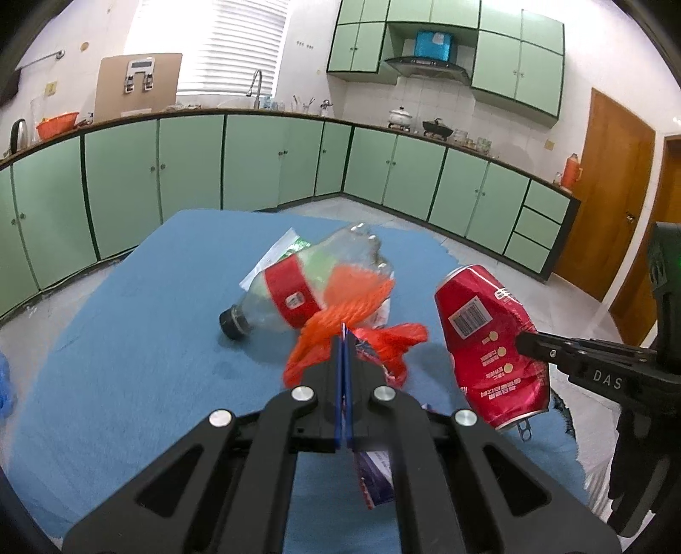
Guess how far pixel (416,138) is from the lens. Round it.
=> About 6ft.
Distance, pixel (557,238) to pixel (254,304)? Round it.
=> About 7ft.
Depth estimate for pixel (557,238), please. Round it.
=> About 5ft.
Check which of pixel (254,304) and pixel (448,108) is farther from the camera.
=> Pixel (448,108).
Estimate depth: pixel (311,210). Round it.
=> About 7ft.
